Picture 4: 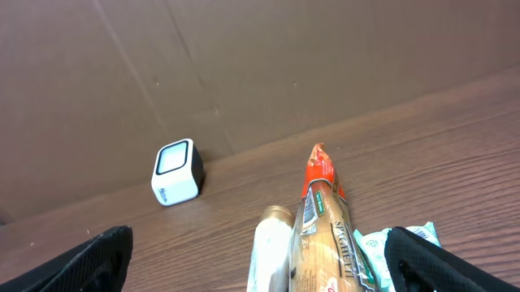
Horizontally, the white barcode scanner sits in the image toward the left.
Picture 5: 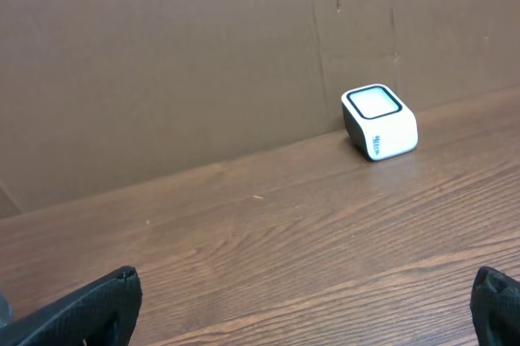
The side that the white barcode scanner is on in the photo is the right.
